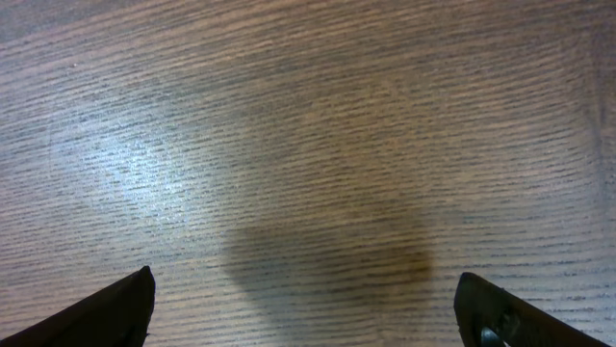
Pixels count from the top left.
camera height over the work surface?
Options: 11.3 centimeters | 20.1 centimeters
11.3 centimeters
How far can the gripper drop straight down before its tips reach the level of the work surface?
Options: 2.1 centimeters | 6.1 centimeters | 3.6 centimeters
2.1 centimeters
